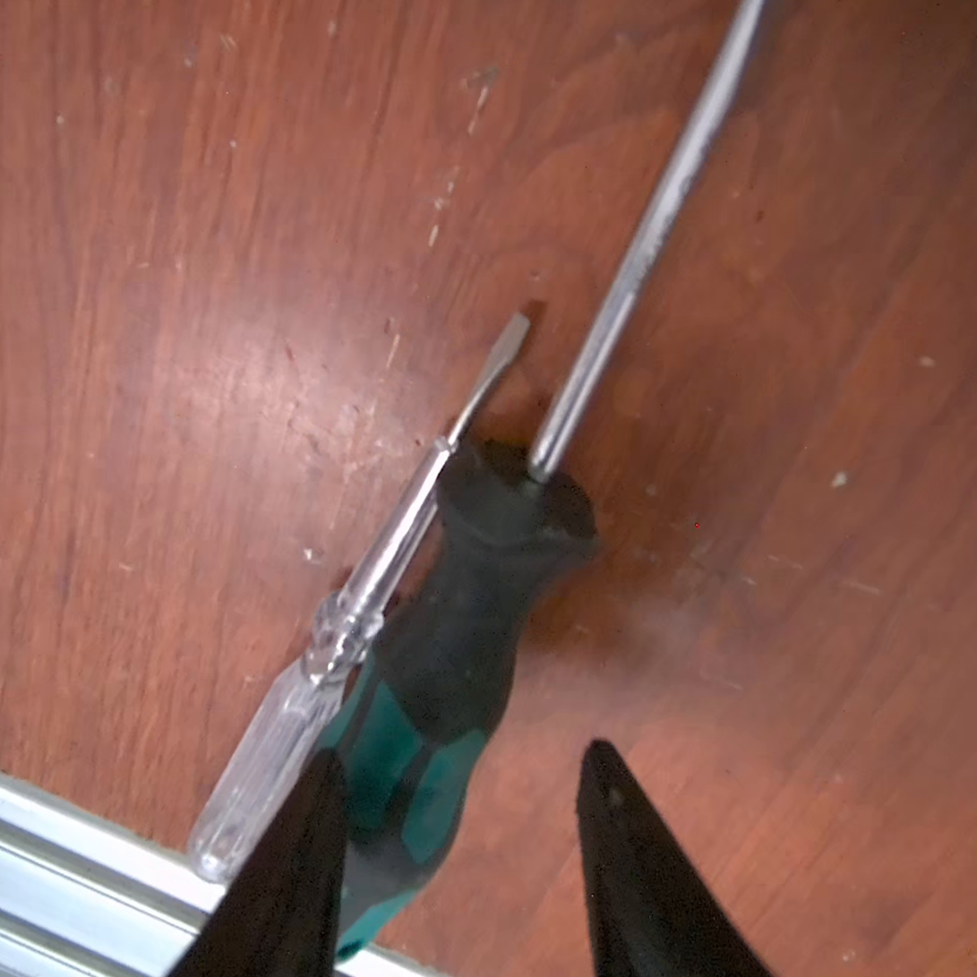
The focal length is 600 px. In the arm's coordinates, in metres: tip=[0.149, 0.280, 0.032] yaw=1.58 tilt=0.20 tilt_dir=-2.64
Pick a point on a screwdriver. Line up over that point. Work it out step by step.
Screwdriver: at (412, 728)
Where the gripper would land: (481, 770)
Offset right in the image ~ -0.011 m
Offset up in the image ~ 0.007 m
Image right, in the arm's axes = (cos(yaw), sin(yaw)) = (cos(1.58), sin(1.58)) = (-0.009, 1.000)
Image up, in the arm's axes = (-sin(yaw), cos(yaw)) = (-1.000, -0.009)
Move = offset right * image right + offset up * image up = -0.011 * (-0.009, 1.000) + 0.007 * (-1.000, -0.009) = (-0.007, -0.011) m
Goal = tip + move = (0.149, 0.280) + (-0.007, -0.011) = (0.142, 0.269) m
Distance to move = sqrt((-0.007)**2 + (-0.011)**2) = 0.013 m
Lined up to begin with (within 0.02 m)? 0.013 < 0.02, so yes
